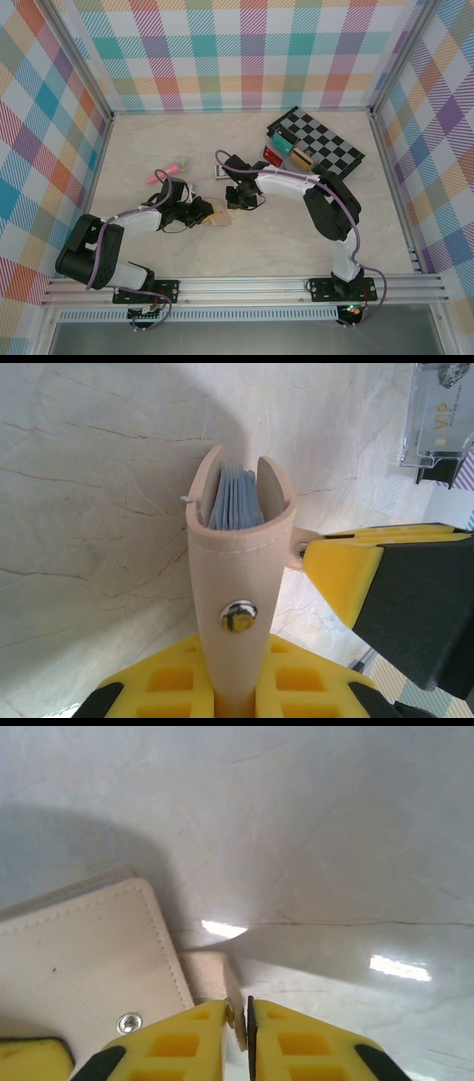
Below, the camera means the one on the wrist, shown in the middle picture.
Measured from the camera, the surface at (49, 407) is 66 millimeters away.
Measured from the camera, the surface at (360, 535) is 139 millimeters away.
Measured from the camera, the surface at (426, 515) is 624 millimeters away.
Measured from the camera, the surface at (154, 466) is 91 millimeters away.
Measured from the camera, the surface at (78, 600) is 85 millimeters away.
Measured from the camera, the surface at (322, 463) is 179 millimeters away.
